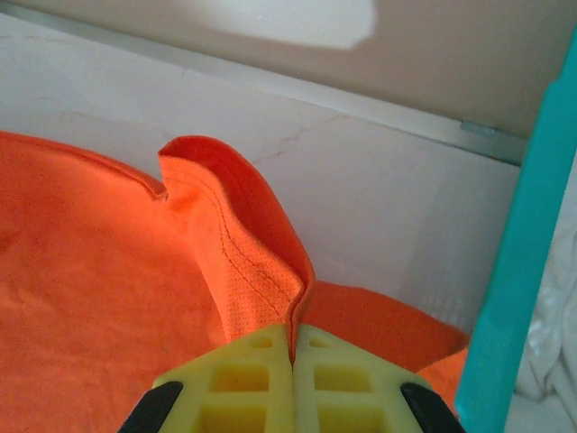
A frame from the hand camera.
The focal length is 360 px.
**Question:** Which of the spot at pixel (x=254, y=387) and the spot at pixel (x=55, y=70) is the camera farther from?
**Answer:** the spot at pixel (x=55, y=70)

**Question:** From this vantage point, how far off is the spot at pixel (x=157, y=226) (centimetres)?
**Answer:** 25.9 cm

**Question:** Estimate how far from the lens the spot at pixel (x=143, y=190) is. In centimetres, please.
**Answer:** 25.4 cm

